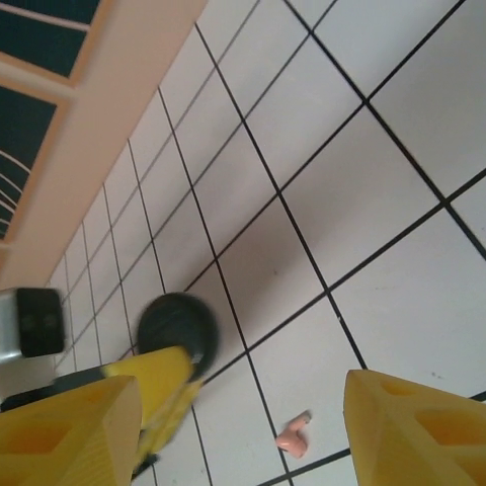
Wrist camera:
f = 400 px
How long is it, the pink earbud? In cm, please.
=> Around 3.2 centimetres long.
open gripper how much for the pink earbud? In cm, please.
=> Around 1.8 centimetres across.
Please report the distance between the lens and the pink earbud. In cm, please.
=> The camera is 28.9 centimetres from the pink earbud.
